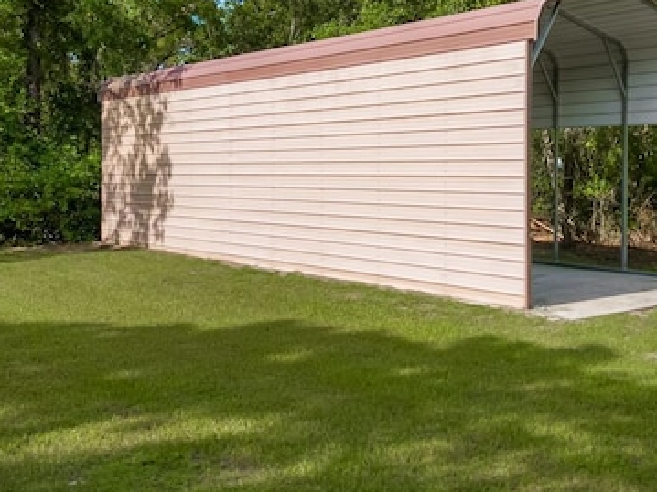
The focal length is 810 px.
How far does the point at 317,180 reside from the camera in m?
8.45

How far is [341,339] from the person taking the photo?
5.44 meters

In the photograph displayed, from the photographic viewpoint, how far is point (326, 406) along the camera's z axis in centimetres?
393

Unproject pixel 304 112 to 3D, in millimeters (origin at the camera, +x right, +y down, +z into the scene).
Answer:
(-249, -1412, 8535)

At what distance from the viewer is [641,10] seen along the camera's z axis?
7.24 meters

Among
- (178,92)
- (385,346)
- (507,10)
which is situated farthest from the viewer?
(178,92)

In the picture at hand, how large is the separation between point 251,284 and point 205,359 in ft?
9.98

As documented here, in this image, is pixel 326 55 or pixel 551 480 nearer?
pixel 551 480

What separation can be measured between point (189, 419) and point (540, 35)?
4140mm

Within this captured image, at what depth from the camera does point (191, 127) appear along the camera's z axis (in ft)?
34.6

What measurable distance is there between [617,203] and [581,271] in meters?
3.24

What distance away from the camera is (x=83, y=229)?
13028 millimetres

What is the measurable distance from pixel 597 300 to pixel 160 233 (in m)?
6.52

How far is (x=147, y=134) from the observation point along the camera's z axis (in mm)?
11439

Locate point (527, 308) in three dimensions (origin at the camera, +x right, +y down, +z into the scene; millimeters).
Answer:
(1566, 486, 6352)

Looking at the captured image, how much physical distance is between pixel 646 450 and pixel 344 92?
5.37 m

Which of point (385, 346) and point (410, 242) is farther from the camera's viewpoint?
point (410, 242)

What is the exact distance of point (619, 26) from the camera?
25.5 feet

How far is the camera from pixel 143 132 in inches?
453

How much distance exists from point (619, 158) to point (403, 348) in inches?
292

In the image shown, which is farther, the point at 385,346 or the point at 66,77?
the point at 66,77

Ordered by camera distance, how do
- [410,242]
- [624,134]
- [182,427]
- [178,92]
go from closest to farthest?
[182,427], [410,242], [624,134], [178,92]

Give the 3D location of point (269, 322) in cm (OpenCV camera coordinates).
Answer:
(-42, 55, 603)
